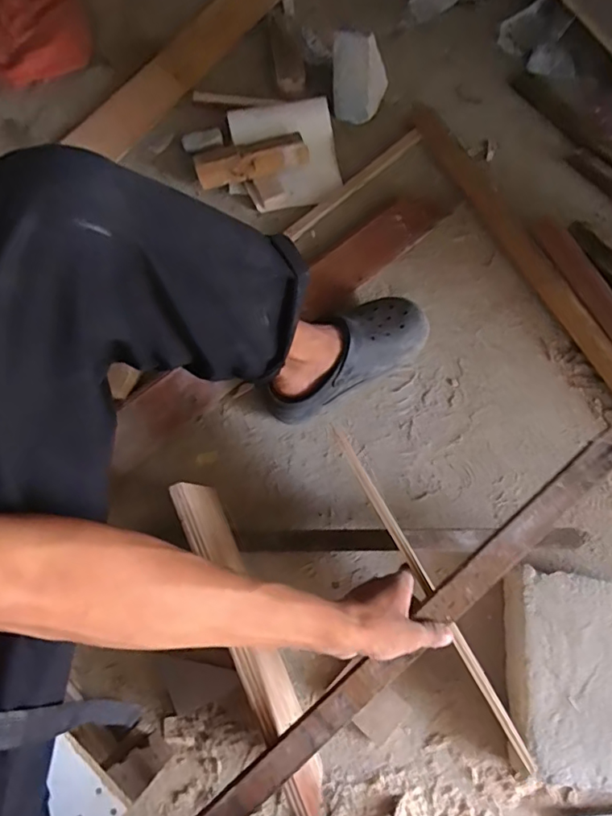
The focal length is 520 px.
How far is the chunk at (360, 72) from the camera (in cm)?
91.2
